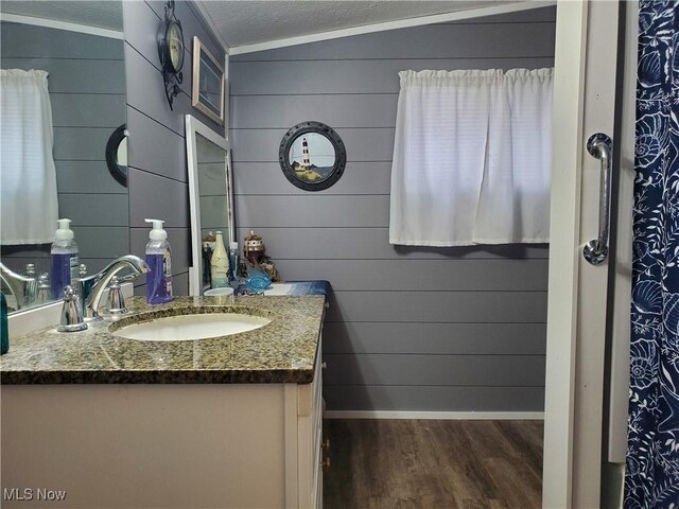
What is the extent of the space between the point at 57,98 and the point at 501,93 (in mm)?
2170

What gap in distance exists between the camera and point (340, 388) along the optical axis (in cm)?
250

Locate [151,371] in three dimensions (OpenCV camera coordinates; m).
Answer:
(-0.32, 0.20, 0.69)

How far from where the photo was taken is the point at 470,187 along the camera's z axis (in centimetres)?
237

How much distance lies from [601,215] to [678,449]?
447mm

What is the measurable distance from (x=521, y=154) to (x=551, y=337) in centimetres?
172

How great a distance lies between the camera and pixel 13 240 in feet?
2.89

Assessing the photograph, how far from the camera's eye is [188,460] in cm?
71

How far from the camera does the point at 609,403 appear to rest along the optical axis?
89cm

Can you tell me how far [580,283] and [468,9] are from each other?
2125mm

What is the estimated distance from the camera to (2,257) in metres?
0.86

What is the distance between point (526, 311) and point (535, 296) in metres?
0.10

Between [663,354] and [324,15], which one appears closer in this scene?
[663,354]

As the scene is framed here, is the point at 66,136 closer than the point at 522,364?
Yes

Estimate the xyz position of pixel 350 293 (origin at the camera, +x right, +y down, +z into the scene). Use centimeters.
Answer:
(7, 24, 247)

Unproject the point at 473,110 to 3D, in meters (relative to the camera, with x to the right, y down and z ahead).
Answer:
(0.78, -0.83, 2.34)

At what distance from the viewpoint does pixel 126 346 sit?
0.83 meters

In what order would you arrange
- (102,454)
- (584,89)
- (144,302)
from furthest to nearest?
(144,302) → (584,89) → (102,454)

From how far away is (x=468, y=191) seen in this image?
7.79 ft

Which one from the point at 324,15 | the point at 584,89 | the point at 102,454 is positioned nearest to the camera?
the point at 102,454

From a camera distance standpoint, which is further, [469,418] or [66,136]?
[469,418]

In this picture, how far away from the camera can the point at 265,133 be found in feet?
7.95

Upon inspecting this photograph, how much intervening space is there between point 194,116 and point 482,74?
1.62 meters
